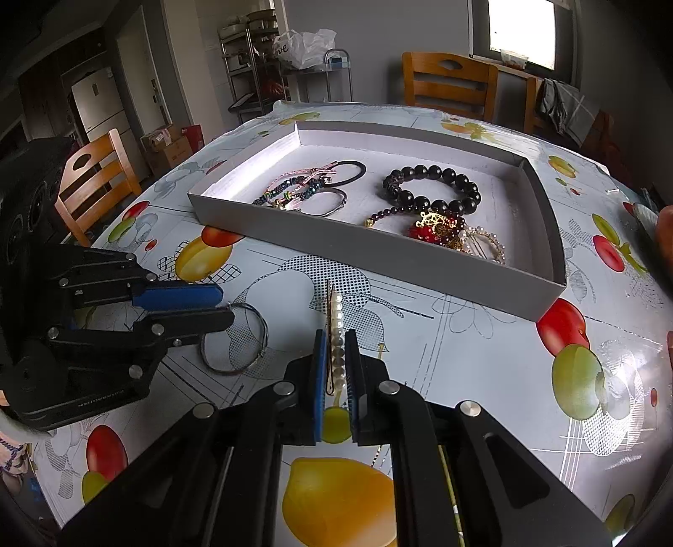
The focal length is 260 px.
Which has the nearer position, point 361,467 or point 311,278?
point 361,467

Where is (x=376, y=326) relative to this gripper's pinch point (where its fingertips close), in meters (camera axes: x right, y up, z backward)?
(0.023, 0.008, -0.012)

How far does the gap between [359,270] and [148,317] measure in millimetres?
130

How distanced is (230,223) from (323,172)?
0.367 ft

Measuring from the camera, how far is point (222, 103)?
1.86m

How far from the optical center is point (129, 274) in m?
0.12

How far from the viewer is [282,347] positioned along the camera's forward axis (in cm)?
13.8

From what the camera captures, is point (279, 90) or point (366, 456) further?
point (279, 90)

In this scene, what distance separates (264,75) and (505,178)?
2.47m

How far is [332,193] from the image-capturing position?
9.06 inches

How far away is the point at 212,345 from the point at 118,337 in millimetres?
64

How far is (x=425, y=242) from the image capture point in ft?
0.42

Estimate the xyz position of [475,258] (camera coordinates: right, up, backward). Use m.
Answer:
(0.072, 0.009, -0.118)

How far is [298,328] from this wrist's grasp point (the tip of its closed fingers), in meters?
0.03

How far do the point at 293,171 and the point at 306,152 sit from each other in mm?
54

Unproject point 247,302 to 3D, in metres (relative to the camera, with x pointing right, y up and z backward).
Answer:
(-0.056, -0.017, -0.162)

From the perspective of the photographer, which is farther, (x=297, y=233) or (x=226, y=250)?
(x=226, y=250)

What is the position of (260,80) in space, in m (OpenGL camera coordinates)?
(-0.659, 1.759, -1.781)

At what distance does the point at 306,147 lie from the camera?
312 millimetres

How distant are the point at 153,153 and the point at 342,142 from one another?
1.99 metres

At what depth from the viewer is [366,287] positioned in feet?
0.52

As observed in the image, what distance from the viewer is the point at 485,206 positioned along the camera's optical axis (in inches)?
7.86

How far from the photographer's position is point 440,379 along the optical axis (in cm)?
11.6

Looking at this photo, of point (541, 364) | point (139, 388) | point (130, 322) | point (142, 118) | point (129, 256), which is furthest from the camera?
point (142, 118)

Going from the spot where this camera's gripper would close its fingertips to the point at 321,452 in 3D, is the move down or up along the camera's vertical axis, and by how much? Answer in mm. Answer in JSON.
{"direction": "down", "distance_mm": 45}

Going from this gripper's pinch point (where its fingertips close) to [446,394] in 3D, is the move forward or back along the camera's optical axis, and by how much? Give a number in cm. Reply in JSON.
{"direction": "back", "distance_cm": 1.9}

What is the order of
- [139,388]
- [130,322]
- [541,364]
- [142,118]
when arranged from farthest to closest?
[142,118], [130,322], [541,364], [139,388]
